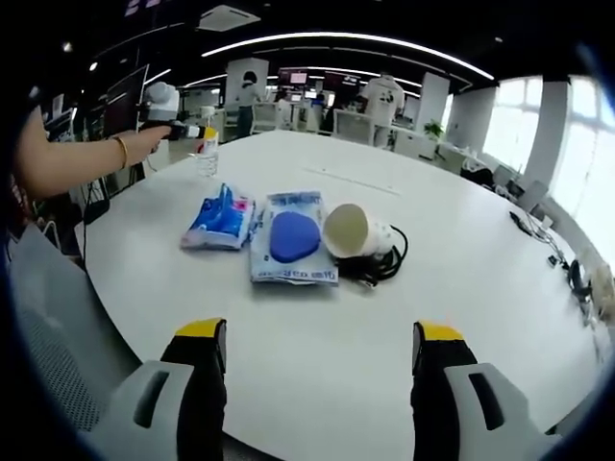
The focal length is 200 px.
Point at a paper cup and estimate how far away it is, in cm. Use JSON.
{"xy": [353, 234], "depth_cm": 23.9}
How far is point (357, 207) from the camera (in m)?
0.23
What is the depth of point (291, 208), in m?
0.36
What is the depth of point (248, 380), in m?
0.14
